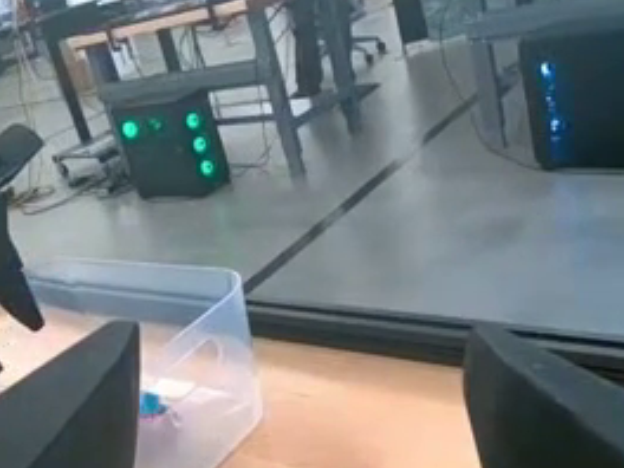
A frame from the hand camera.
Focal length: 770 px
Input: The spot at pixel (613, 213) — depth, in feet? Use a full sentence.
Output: The distance between the lens and the spot at pixel (613, 213) is 8.3ft.
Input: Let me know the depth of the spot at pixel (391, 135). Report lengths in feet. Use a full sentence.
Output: The camera sees the spot at pixel (391, 135) at a depth of 12.4ft.
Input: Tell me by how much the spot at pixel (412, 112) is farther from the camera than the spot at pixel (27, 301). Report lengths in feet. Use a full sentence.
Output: Measured from the camera, the spot at pixel (412, 112) sits behind the spot at pixel (27, 301) by 11.5ft.
